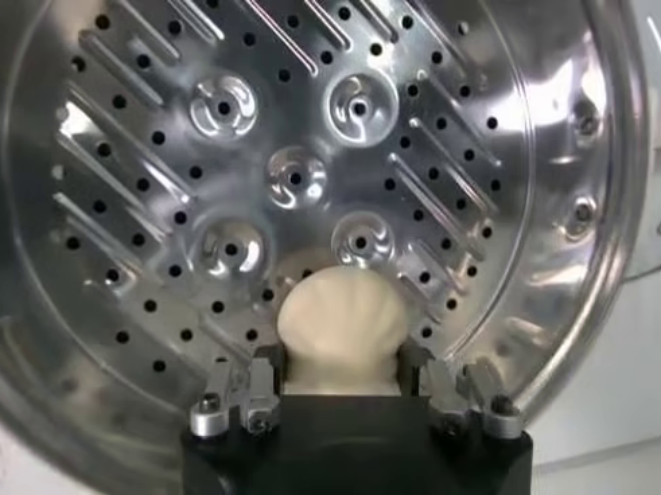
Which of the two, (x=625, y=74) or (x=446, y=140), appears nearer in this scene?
(x=625, y=74)

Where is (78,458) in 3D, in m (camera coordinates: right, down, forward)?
(-0.101, 0.085, 0.173)

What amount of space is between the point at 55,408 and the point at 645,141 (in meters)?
0.282

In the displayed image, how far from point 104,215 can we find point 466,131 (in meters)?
0.201

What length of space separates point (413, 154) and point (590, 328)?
0.124m

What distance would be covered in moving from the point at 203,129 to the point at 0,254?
0.107 metres

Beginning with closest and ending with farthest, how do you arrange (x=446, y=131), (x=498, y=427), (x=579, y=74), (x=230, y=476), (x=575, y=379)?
1. (x=230, y=476)
2. (x=498, y=427)
3. (x=579, y=74)
4. (x=446, y=131)
5. (x=575, y=379)

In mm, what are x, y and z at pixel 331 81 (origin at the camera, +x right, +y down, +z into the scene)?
(1, -88, 234)

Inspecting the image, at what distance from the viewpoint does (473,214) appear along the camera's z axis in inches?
10.23

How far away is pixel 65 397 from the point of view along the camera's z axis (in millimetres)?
208

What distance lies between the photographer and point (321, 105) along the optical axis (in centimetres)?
23.4

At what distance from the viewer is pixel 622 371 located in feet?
1.586

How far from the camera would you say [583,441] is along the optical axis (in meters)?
0.485

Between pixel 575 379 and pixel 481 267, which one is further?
pixel 575 379

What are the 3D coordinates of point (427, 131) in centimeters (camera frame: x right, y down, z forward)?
(5.4, -6.5, 24.9)

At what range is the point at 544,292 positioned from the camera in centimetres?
23.8

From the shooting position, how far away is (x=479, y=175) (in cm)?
25.8

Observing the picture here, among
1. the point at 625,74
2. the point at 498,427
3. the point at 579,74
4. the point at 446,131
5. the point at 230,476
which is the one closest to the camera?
the point at 230,476

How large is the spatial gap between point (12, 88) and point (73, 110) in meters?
0.025

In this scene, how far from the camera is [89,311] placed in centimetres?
21.3

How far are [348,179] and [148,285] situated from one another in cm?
11.9

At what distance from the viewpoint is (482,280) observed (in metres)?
0.264

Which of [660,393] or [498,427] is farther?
[660,393]
